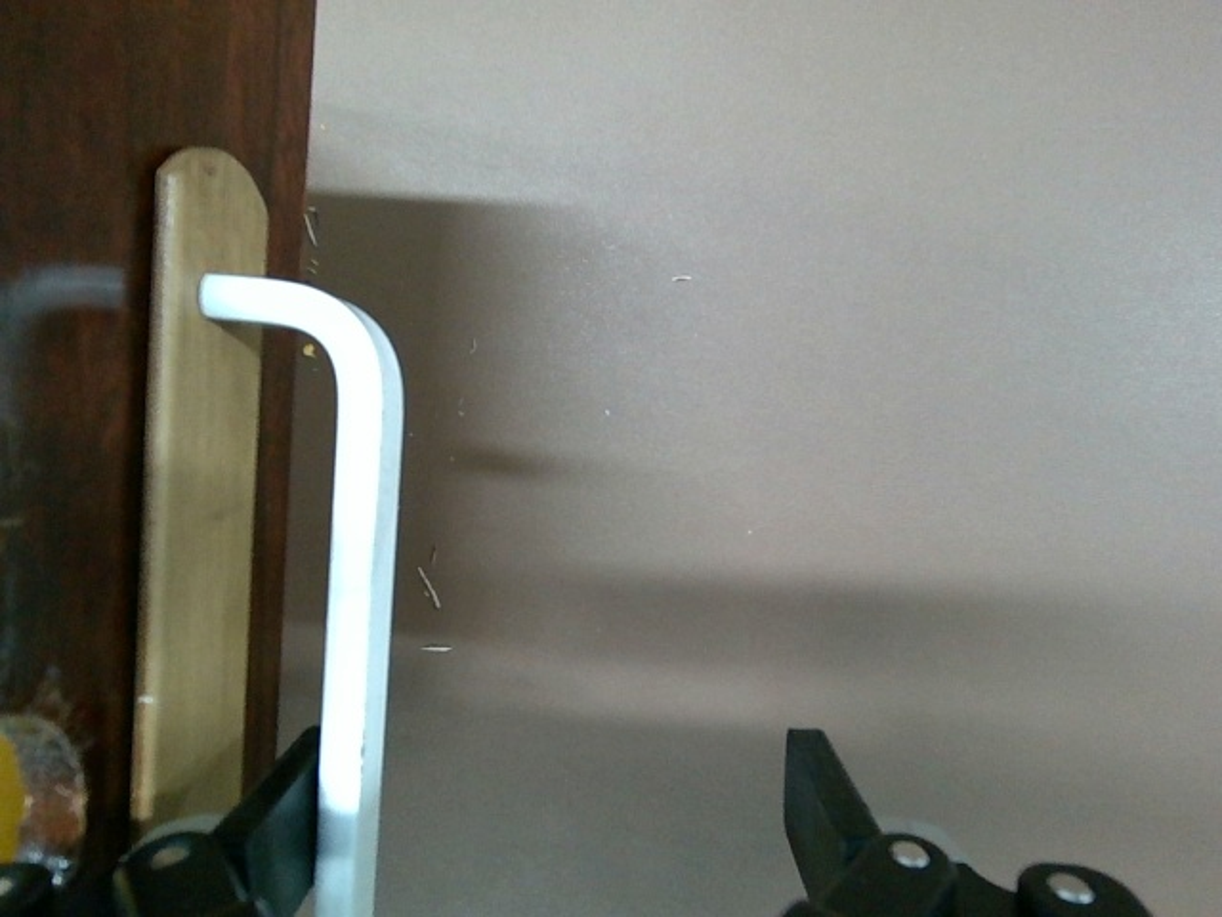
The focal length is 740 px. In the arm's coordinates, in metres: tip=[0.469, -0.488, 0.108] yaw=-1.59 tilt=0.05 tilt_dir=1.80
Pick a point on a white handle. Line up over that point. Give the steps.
White handle: at (358, 348)
Going straight down, the gripper lands at: (605, 599)
Offset right in the picture ≈ -0.030 m
Offset up in the picture ≈ 0.086 m
Picture right, in the arm's axes = (cos(yaw), sin(yaw)) = (cos(-1.59), sin(-1.59)) = (-0.019, -1.000)
Picture up, in the arm's axes = (-sin(yaw), cos(yaw)) = (1.000, -0.019)
Move = offset right × picture right + offset up × picture up = -0.030 × (-0.019, -1.000) + 0.086 × (1.000, -0.019) = (0.087, 0.028) m
New position = tip + move = (0.469, -0.488) + (0.087, 0.028) = (0.556, -0.460) m
Length of the move = √(0.087² + 0.028²) = 0.091 m
Lined up before the move (within 0.02 m)? 0.091 ≥ 0.02, so no
